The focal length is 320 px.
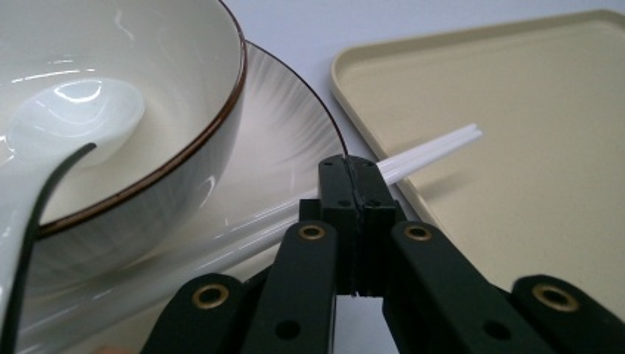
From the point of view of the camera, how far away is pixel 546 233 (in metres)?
0.170

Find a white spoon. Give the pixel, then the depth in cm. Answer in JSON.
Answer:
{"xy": [71, 123], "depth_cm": 12.5}

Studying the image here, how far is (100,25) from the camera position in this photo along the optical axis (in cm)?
12.3

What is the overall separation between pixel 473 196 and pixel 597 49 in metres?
0.264

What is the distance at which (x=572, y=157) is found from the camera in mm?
209

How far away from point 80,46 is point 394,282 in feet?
0.472

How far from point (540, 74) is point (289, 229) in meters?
0.281

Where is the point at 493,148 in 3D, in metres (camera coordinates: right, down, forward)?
(0.112, -0.018, 0.197)

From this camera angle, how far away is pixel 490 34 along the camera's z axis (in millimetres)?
265

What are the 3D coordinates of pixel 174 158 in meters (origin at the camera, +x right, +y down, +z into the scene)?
(-0.028, -0.004, 0.066)

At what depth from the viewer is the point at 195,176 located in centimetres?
7.8

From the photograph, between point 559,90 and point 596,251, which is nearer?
point 596,251

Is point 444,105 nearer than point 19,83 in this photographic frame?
No

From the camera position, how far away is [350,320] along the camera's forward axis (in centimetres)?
12.7

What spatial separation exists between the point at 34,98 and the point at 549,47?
0.369m

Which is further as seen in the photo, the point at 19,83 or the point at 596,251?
the point at 596,251

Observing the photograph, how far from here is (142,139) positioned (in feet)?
0.455

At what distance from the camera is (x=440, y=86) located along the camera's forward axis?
0.721ft
